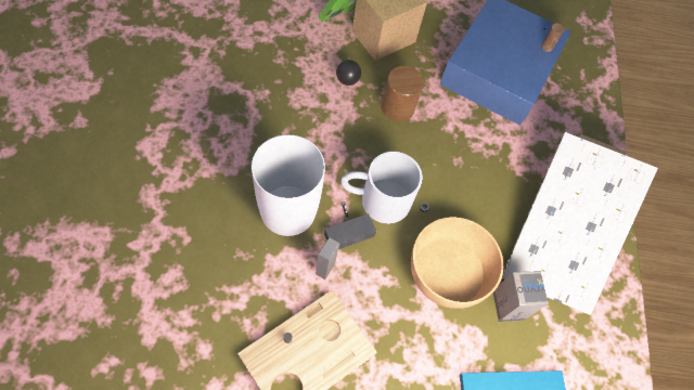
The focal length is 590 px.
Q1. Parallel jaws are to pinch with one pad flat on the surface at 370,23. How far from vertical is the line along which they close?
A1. 90 degrees

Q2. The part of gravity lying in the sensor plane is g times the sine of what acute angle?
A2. 27 degrees

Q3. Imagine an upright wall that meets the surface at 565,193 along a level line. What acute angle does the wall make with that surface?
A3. 58 degrees

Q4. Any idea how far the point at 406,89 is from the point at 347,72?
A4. 11.1 centimetres

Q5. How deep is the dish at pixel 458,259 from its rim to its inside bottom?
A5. 5.1 centimetres

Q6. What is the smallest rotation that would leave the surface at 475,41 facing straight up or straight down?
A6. 0 degrees

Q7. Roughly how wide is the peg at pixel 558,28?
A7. 2.0 centimetres

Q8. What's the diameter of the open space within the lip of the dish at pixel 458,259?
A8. 12.3 centimetres

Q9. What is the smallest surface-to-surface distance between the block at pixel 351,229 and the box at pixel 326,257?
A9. 1.3 centimetres

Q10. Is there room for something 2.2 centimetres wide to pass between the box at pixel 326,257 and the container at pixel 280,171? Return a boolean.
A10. true

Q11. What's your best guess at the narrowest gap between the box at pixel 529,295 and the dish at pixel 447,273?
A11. 0.5 centimetres

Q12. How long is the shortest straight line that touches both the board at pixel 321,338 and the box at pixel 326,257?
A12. 2.1 centimetres

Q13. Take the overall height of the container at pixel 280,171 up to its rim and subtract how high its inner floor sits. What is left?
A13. 13.8 centimetres

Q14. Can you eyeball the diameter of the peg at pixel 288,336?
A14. 1.2 centimetres

